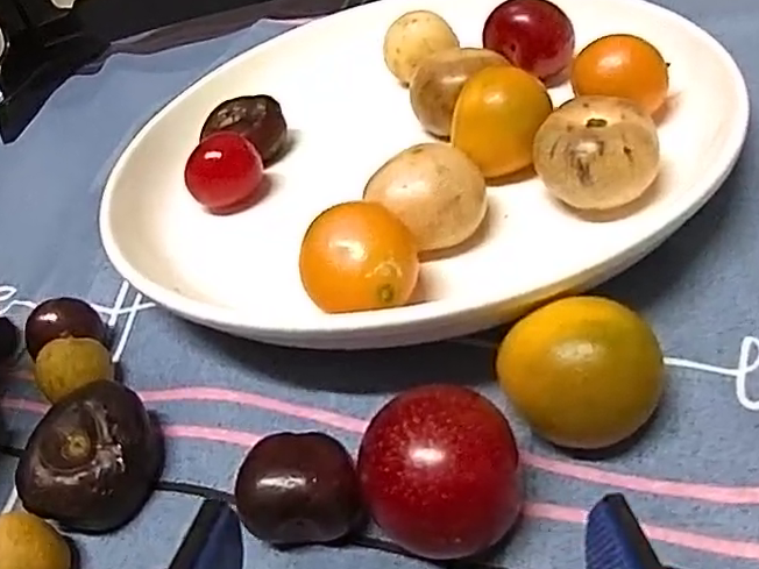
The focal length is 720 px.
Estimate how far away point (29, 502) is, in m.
0.188
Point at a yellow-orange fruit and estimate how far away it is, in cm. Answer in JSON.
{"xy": [580, 369], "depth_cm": 16.5}
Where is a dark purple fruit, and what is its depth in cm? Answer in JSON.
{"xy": [91, 439], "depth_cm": 19.4}
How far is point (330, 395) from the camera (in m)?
0.212
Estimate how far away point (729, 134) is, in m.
0.207
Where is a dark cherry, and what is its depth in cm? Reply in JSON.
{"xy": [300, 491], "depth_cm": 16.8}
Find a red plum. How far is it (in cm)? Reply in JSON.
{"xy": [440, 474], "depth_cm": 15.0}
